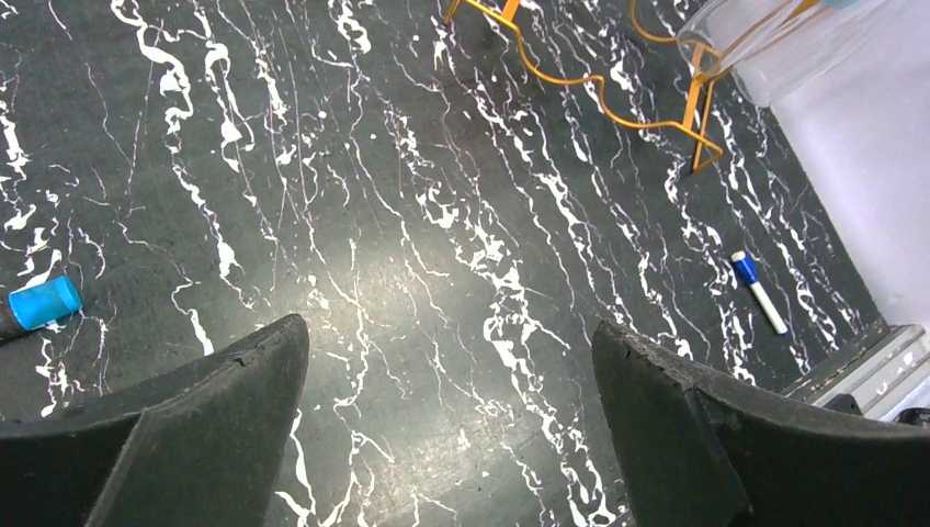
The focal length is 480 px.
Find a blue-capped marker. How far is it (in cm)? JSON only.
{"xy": [744, 268], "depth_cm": 54.9}
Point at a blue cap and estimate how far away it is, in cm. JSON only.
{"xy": [43, 302], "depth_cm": 31.3}
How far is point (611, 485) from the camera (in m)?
0.439
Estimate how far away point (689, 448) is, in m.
0.088
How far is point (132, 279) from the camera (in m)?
0.348
